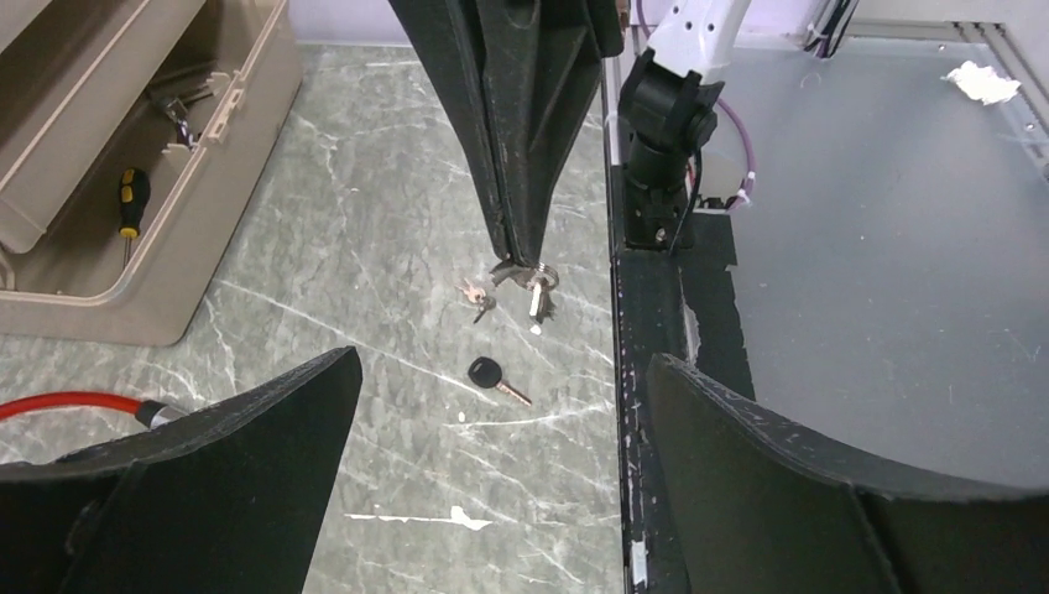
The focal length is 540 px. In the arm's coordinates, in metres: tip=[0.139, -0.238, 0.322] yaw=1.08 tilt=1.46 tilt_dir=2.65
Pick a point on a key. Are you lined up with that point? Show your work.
Key: at (486, 371)
Where the gripper would land if lowered vertically: (519, 541)
Offset right in the image ≈ -0.031 m
Offset up in the image ≈ 0.140 m
Image right, in the arm's axes = (cos(yaw), sin(yaw)) = (cos(1.08), sin(1.08)) = (0.471, 0.882)
Image up, in the arm's axes = (-sin(yaw), cos(yaw)) = (-0.882, 0.471)
Move = offset right * image right + offset up * image up = -0.031 * (0.471, 0.882) + 0.140 * (-0.882, 0.471) = (-0.138, 0.039) m
New position = tip + move = (0.139, -0.238) + (-0.138, 0.039) = (0.001, -0.199) m
Distance to move = sqrt((-0.138)^2 + 0.039^2) = 0.143 m
Lined up (within 0.02 m)? 0.143 >= 0.02, so no
